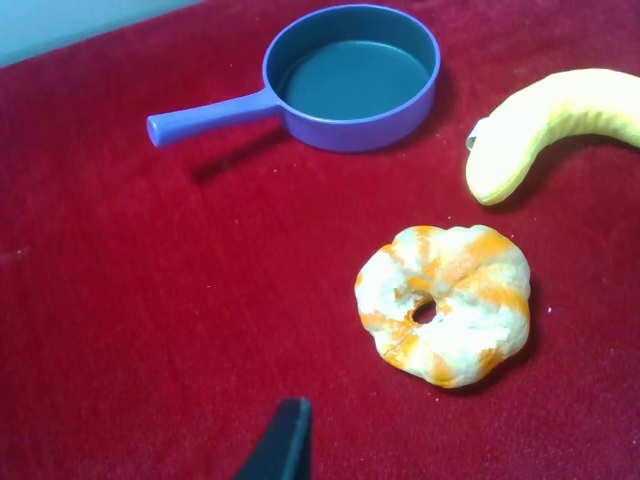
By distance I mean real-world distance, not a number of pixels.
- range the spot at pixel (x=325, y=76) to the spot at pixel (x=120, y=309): 10.2 in
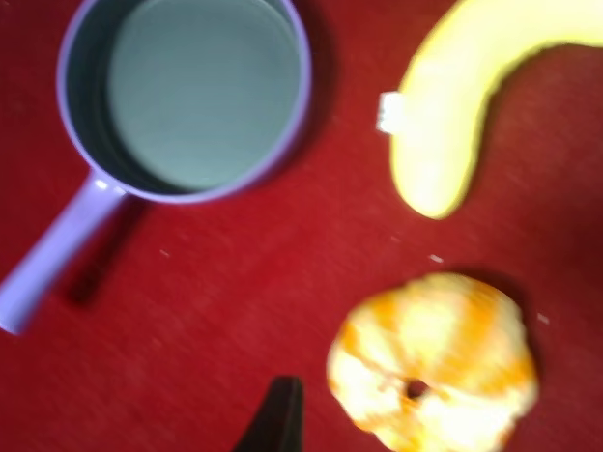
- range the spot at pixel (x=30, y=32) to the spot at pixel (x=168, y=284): 7.3 in
